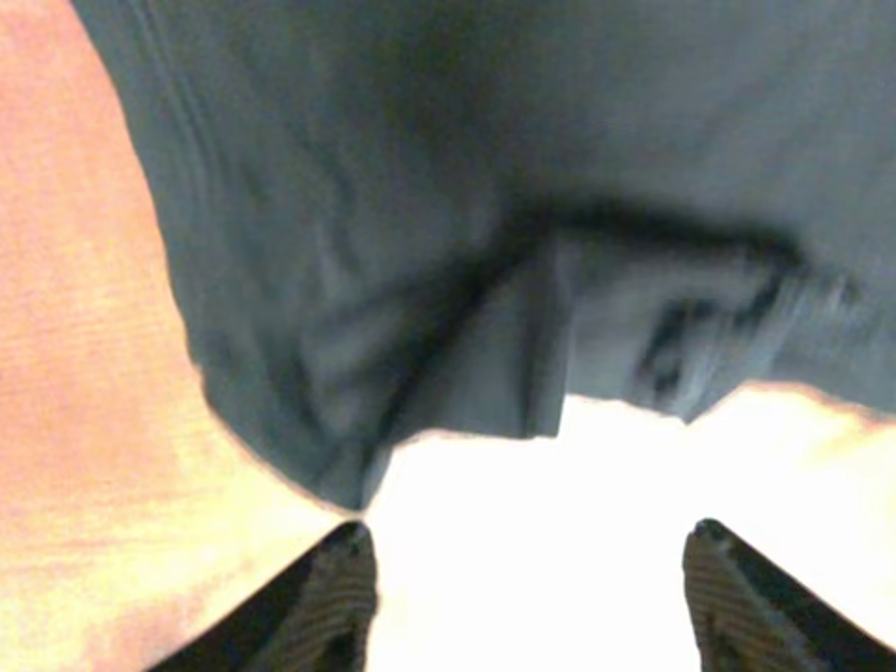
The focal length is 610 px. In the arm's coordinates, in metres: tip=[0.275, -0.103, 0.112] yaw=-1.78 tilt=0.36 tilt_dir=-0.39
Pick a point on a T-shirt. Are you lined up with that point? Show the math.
T-shirt: pixel (644, 202)
Going straight down, the gripper lands at: (505, 398)
Offset right in the picture ≈ 0.048 m
Offset up in the picture ≈ 0.069 m
Picture right, in the arm's axes = (cos(yaw), sin(yaw)) = (cos(-1.78), sin(-1.78)) = (-0.208, -0.978)
Picture up, in the arm's axes = (-sin(yaw), cos(yaw)) = (0.978, -0.208)
Move = offset right × picture right + offset up × picture up = 0.048 × (-0.208, -0.978) + 0.069 × (0.978, -0.208) = (0.057, -0.061) m
New position = tip + move = (0.275, -0.103) + (0.057, -0.061) = (0.332, -0.164) m
Distance to move = √(0.057² + (-0.061)²) = 0.083 m
Lined up (within 0.02 m)? 0.083 ≥ 0.02, so no
